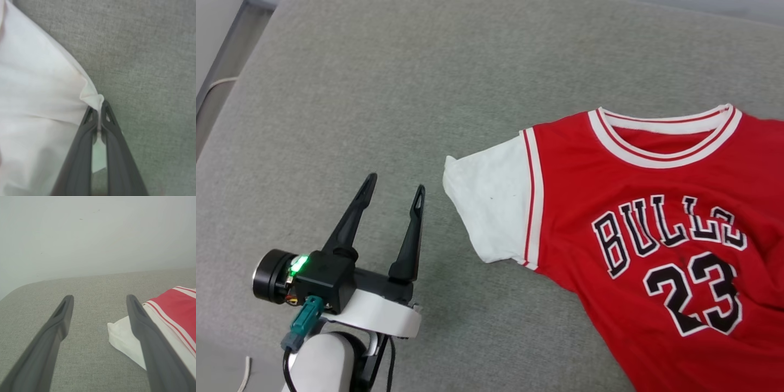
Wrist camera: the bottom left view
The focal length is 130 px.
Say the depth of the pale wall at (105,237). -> 55cm.
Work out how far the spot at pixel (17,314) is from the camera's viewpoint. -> 32cm.
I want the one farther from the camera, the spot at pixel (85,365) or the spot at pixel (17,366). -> The spot at pixel (85,365).
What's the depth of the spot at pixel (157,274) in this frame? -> 39cm.
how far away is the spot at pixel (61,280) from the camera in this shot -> 46cm.
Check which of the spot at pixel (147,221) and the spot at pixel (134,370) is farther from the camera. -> The spot at pixel (147,221).
